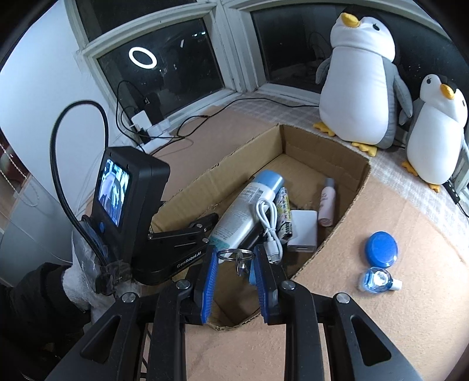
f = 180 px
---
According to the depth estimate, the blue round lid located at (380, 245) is 17 centimetres from the camera.
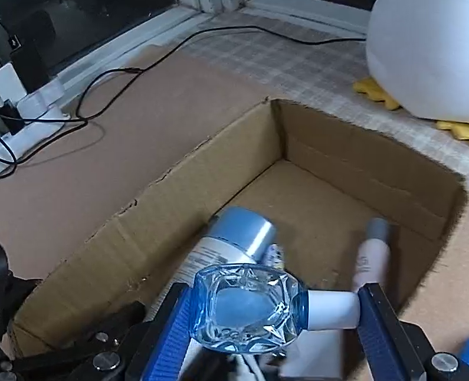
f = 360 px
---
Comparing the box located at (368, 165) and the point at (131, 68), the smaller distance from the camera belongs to the box located at (368, 165).
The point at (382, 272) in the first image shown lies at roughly 15 centimetres from the camera.
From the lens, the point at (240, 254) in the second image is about 22 centimetres away.
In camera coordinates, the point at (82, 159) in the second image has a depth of 39 centimetres.
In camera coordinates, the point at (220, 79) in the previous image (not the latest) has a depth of 55 centimetres.
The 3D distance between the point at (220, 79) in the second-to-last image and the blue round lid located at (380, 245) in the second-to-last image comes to 67 centimetres.
